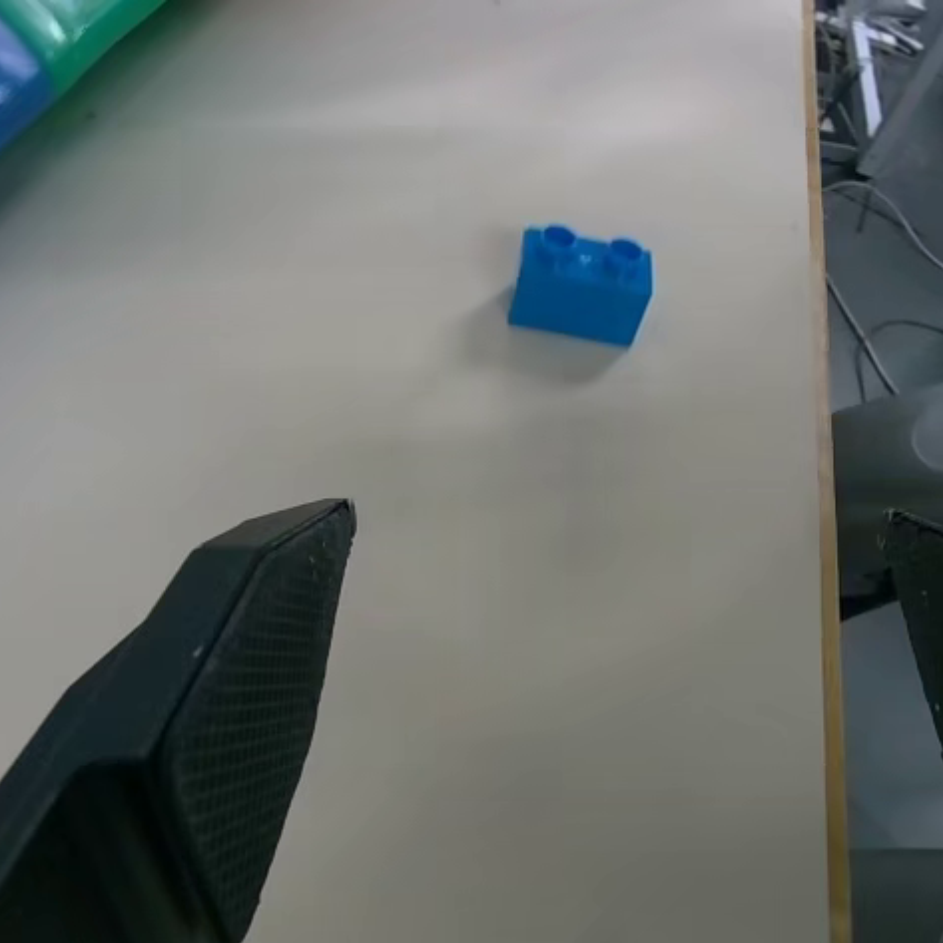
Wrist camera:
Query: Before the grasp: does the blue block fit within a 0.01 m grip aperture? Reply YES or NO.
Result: NO
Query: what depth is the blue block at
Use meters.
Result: 0.184
